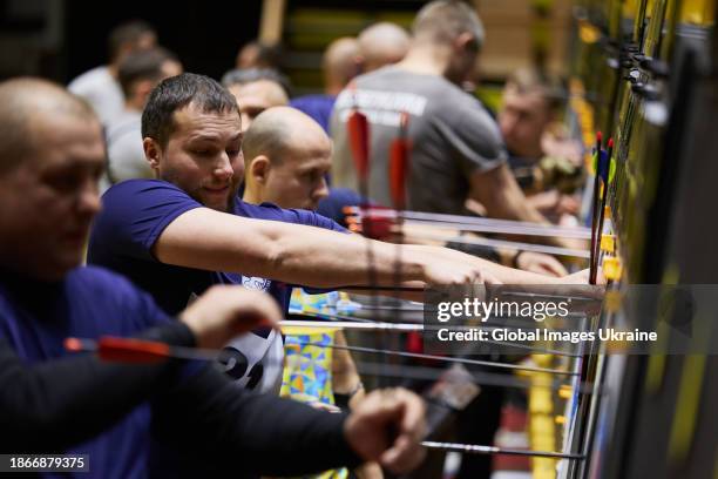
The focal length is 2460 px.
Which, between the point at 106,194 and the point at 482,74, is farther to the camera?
the point at 482,74

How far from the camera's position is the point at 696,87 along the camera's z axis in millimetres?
3483

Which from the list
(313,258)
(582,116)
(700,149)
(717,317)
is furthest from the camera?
(582,116)

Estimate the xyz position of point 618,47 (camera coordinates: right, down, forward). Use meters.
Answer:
(0.82, -0.61, 7.78)

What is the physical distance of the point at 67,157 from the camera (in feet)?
11.5

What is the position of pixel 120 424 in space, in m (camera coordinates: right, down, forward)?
(-0.38, 0.30, 3.93)

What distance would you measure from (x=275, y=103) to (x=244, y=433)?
4.99 m

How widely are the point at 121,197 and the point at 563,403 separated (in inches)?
102

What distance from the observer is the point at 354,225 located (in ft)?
23.9

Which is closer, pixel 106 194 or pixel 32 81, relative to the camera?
pixel 32 81

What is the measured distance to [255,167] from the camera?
7.12 metres

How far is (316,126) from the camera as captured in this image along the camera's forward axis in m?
7.36

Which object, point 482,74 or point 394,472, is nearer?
point 394,472

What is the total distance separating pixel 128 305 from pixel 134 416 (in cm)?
19

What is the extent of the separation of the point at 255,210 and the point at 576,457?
1463 mm

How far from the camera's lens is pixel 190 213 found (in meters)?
5.09

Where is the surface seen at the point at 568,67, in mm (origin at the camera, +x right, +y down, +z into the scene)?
(1553, -1275, 18219)

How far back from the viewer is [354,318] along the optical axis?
21.6 feet

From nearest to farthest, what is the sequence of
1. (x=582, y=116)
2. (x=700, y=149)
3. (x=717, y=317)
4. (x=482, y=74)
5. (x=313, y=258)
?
(x=700, y=149) → (x=717, y=317) → (x=313, y=258) → (x=582, y=116) → (x=482, y=74)

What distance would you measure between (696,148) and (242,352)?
81.2 inches

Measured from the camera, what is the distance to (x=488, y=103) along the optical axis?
19.8 metres

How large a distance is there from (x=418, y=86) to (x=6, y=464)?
6205mm

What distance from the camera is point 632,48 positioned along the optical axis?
20.2ft
